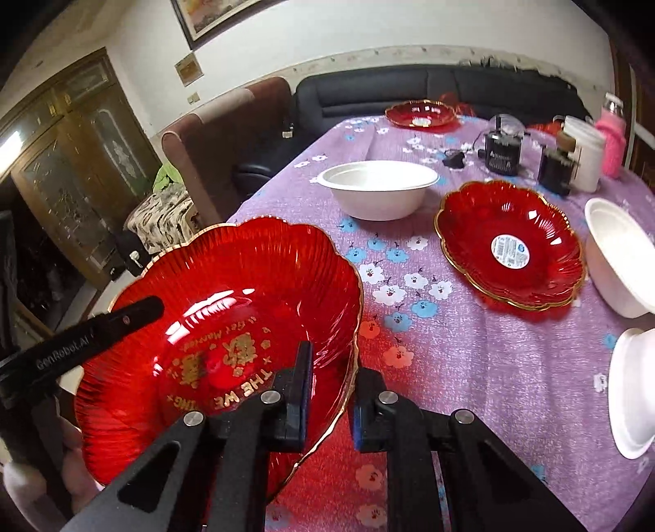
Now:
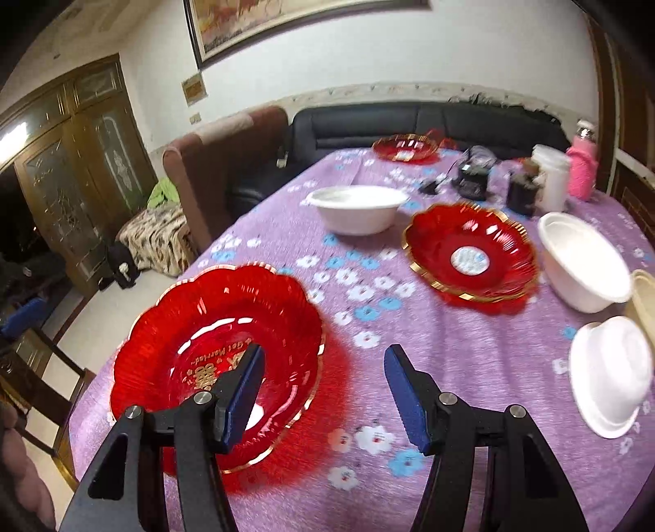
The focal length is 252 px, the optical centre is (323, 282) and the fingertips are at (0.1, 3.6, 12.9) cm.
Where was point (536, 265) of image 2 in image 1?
[581, 262]
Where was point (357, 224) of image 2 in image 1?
[379, 208]
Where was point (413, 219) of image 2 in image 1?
[445, 201]
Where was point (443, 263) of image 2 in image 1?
[481, 255]
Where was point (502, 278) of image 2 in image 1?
[546, 276]
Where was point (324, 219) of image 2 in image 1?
[341, 202]
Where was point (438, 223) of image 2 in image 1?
[473, 206]
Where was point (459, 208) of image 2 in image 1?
[494, 187]
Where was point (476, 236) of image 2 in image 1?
[515, 221]
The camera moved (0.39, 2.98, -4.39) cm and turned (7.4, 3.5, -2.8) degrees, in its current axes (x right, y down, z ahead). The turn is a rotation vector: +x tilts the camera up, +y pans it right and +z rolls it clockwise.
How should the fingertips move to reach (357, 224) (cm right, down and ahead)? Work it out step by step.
Match in image 1: (379, 208)
Lens distortion: too large to triangulate
Depth: about 28.4 cm
Right of the camera = (x - centre x) * depth / focal length = (357 - 323) * 28.4 / 252 = 3.8 cm
Down from the camera = (y - centre y) * depth / focal length = (224 - 282) * 28.4 / 252 = -6.5 cm
From the fingertips = (right, down, depth) - fingertips = (3.8, -6.5, 28.4) - (0.1, 3.6, 12.9) = (3.7, -10.1, 15.5) cm
Between the fingers? no
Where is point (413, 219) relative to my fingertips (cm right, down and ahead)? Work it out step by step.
Match in image 1: (445, 201)
Lens distortion: too large to triangulate
Depth: about 28.3 cm
Right of the camera: about 10.8 cm
Down from the camera: about -7.5 cm
From the fingertips = (right, down, depth) - fingertips = (10.8, -7.5, 28.3) - (0.1, 3.6, 12.9) = (10.7, -11.1, 15.4) cm
Between the fingers? no
